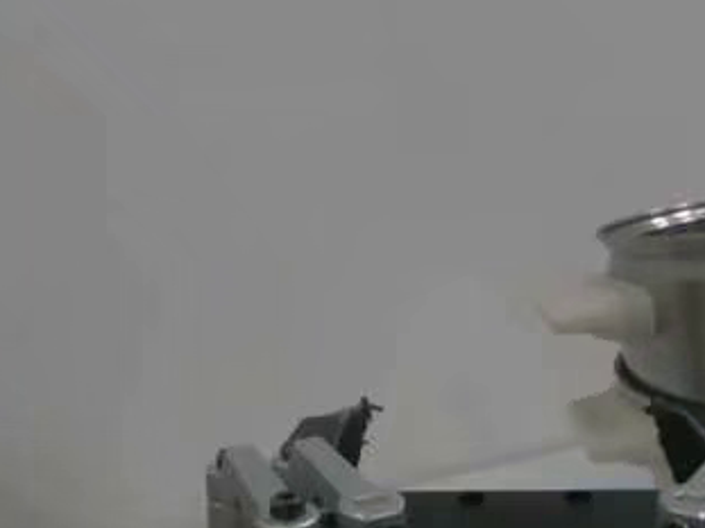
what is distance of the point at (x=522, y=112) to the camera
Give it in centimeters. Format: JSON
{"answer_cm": 63.8}
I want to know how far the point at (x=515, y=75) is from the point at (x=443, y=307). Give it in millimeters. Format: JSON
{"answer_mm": 214}
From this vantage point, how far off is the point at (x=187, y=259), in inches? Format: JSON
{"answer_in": 26.3}
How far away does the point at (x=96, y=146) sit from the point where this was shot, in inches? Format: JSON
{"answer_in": 25.6}
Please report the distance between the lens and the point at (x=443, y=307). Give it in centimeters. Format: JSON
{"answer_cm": 67.1}
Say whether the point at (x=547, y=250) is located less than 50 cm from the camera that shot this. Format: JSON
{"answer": false}
